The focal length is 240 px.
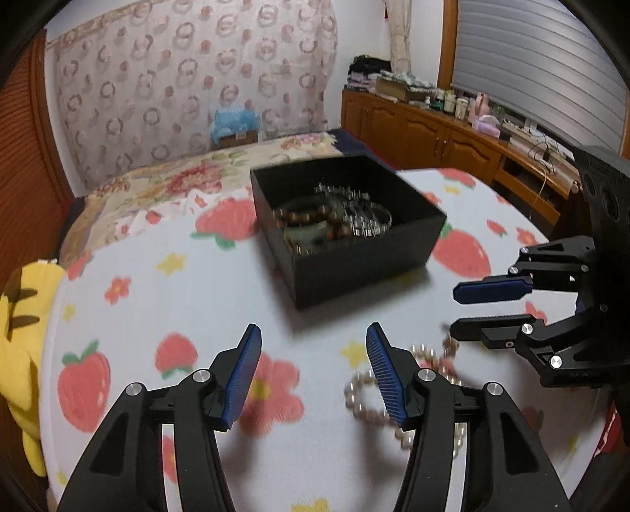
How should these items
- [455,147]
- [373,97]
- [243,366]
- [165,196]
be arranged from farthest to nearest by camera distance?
1. [373,97]
2. [455,147]
3. [165,196]
4. [243,366]

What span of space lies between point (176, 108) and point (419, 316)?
6.627 ft

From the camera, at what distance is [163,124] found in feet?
4.39

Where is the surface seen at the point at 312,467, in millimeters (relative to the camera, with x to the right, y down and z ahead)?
(-1, 113, 102)

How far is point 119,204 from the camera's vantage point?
0.75 metres

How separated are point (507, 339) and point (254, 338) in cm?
13.5

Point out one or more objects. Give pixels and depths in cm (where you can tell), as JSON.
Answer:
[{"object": "pearl necklace", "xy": [366, 402]}, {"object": "yellow plush toy", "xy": [19, 314]}, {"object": "brown bead bracelet", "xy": [302, 215]}, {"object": "floral cover", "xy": [176, 177], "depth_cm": 93.6}, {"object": "black open box", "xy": [354, 255], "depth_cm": 15.1}]

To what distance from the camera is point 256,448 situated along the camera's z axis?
0.11 metres

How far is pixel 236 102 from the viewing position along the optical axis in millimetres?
1518

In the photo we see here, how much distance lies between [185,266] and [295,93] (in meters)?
2.02

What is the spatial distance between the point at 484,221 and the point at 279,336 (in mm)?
302

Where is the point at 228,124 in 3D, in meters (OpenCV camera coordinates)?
(-0.668, -1.111, 1.552)

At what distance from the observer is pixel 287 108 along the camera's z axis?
1.69 m

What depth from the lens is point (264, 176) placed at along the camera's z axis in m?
0.22

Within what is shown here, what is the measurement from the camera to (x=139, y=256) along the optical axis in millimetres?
209

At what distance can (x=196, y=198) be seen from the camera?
720mm

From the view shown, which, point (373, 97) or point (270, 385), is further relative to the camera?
point (373, 97)

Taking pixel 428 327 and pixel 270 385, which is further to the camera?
pixel 428 327
